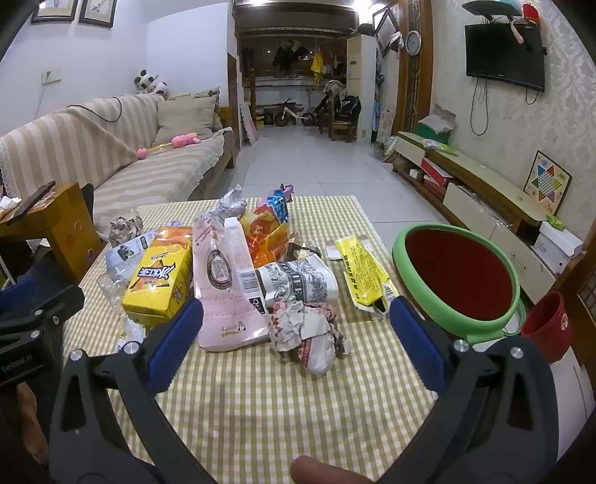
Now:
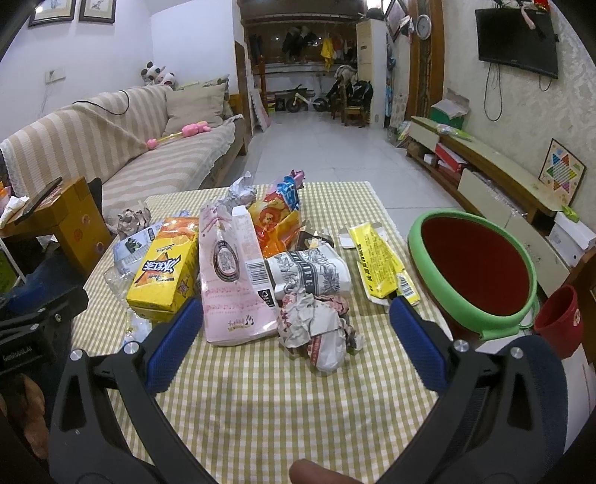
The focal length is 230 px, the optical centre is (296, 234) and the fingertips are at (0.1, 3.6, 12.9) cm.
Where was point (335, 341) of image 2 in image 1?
[325, 345]
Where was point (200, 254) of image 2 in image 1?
[193, 262]
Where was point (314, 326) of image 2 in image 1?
[304, 330]
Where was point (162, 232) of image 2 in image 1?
[156, 240]
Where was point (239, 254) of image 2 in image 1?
[231, 263]
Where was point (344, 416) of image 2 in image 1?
[335, 417]
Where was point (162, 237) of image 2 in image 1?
[156, 245]
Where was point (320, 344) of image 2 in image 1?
[310, 348]
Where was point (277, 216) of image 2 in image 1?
[267, 228]
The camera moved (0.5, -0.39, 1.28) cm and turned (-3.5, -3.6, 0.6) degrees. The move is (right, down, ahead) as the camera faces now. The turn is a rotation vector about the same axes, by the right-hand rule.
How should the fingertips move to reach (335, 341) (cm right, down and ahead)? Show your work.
Match in image 1: (325, 345)
Lens distortion: small
Corrected for the turn = (325, 345) rotated by (3.5, 3.6, -0.6) degrees = (340, 329)
Parallax in y = 329 - 341 = -12 px
Pixels from centre = 329 - 234 = 95 px
Depth = (focal length · move down - pixels from centre · move ahead) / parallax = (230 · (-0.39) - 95 · 1.28) / (-12) = (-89.7 - 121.6) / (-12) = -211.3 / (-12) = 17.6 cm
Right of the camera ≈ 3.3 cm
Down from the camera ≈ 9.0 cm
From the fingertips = (right, down, depth) - fingertips = (3.3, 9.0, 17.6) - (0.1, 3.6, 12.9) = (3.2, 5.4, 4.7) cm
If I closed now, would that point be between the fingertips? no
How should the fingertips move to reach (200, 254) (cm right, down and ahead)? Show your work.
Match in image 1: (193, 262)
Lens distortion: too large to triangulate
Estimated depth ≈ 23.3 cm
Right of the camera ≈ -10.5 cm
Down from the camera ≈ 2.2 cm
From the fingertips = (right, down, depth) - fingertips = (-10.5, 2.2, 23.3) - (0.1, 3.6, 12.9) = (-10.6, -1.4, 10.4) cm
If I closed now, would that point be between the fingertips? no
